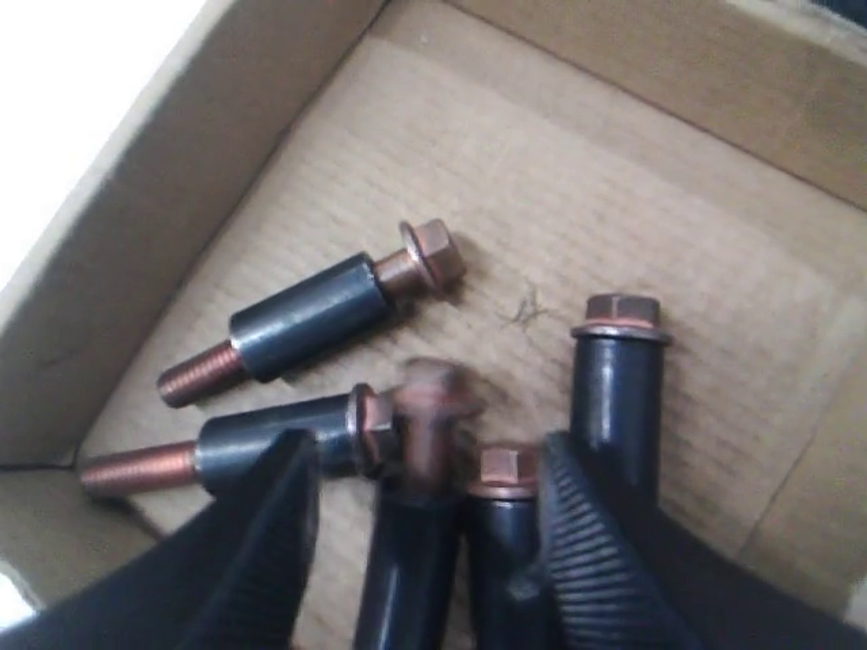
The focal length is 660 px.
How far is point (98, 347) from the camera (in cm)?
15.2
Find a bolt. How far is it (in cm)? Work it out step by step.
Pixel: (507, 474)
Edges: (503, 443), (503, 499)
Size in pixels = 499 - 443 = 56 px
True size ≈ 1.1 cm
Distance from the camera = focal length × true size / size in pixels = 660 × 1.1 / 56 = 13.0 cm
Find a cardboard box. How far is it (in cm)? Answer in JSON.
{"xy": [667, 149], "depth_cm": 15.3}
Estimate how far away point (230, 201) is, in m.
0.166
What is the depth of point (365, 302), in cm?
14.3
